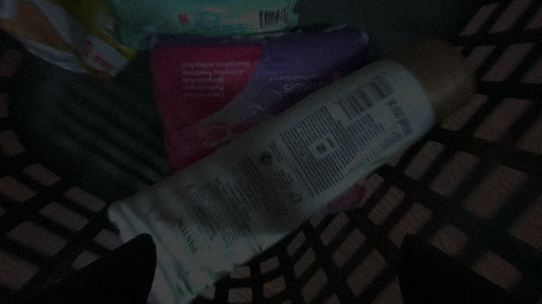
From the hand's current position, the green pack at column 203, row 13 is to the left.
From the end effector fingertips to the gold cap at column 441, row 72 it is 12.0 cm.
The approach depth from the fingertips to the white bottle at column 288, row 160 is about 5.6 cm.
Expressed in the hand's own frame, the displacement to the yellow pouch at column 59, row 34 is 11.1 cm left, 6.5 cm up and 8.4 cm forward.
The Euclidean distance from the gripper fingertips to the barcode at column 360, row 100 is 8.6 cm.
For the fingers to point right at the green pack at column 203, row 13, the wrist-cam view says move up.
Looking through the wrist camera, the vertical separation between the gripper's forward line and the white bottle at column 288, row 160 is 0.5 cm up.
